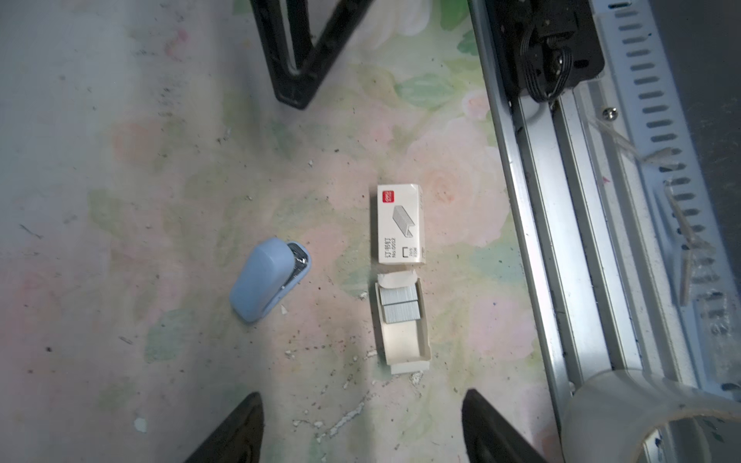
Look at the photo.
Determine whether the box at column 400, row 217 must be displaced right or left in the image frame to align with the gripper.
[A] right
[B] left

B

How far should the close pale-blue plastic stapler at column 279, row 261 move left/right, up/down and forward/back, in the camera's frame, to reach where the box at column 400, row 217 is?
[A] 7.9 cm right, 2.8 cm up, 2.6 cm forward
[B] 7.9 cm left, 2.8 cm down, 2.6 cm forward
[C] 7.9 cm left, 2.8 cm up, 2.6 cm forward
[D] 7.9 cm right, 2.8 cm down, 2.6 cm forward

A

